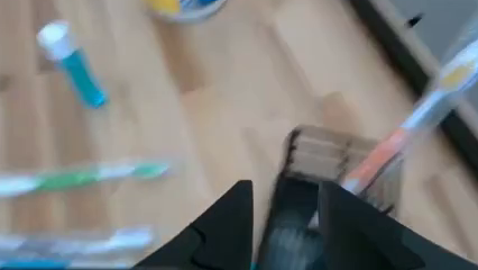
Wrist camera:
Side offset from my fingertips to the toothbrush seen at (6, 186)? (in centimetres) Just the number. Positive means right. -23.4
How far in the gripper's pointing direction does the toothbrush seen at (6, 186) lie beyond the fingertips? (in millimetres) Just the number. 195
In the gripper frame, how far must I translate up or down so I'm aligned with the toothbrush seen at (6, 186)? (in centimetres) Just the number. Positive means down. 10.6
